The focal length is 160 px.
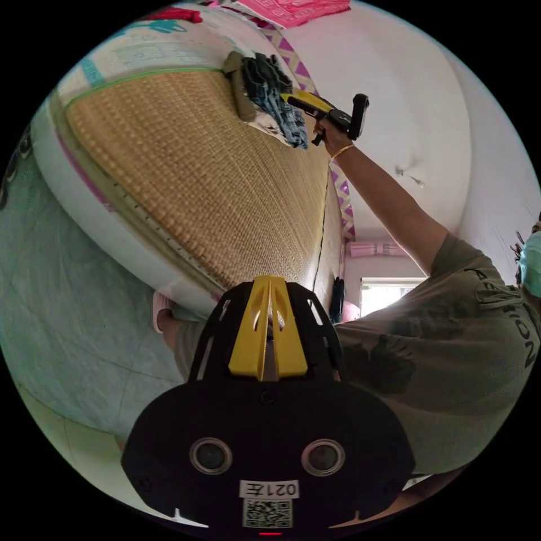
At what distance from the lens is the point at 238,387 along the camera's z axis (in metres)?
0.05

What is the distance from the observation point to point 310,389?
0.157ft
